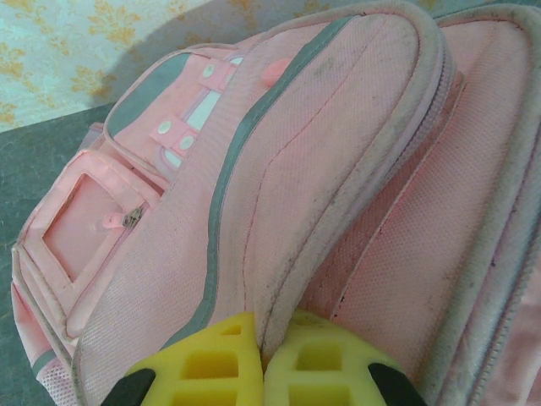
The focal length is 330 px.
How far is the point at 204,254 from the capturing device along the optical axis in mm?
135

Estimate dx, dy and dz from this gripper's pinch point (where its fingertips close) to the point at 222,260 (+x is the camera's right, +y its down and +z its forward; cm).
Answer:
(-1.7, -1.4, 2.4)

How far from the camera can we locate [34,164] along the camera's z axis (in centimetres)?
43.3

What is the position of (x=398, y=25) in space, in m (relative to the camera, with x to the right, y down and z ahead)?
(0.040, -0.054, 0.100)

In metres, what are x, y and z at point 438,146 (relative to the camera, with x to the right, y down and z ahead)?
(0.048, -0.016, 0.093)

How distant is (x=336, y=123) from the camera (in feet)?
0.317

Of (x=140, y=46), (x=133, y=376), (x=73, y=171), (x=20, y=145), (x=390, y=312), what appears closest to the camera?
(x=133, y=376)

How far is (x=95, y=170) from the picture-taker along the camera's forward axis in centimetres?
27.8

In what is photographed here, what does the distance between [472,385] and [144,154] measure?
0.250 m

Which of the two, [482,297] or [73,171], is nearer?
[482,297]

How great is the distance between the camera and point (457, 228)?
82mm

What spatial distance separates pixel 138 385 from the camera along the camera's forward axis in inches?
2.29

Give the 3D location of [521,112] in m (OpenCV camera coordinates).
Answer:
(0.066, -0.024, 0.085)

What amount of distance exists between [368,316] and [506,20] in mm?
104

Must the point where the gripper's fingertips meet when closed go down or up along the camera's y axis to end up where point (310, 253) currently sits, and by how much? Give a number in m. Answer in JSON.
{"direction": "up", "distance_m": 0.023}

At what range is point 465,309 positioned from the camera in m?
0.073

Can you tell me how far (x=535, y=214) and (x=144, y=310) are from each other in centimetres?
13.3

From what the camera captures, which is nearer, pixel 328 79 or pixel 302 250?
pixel 302 250

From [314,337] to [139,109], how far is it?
0.885ft

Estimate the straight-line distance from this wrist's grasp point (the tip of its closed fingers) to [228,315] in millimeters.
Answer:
16

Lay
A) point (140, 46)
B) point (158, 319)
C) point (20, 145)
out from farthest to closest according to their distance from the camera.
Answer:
point (20, 145), point (140, 46), point (158, 319)

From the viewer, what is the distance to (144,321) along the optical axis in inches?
5.27

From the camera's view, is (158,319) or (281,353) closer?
(281,353)

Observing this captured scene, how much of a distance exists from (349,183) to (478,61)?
64 mm

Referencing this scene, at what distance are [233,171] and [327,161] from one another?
0.047 m

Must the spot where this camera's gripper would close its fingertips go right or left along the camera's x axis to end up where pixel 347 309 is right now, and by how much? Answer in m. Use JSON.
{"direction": "right", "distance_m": 0.020}

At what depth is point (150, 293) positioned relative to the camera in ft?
0.456
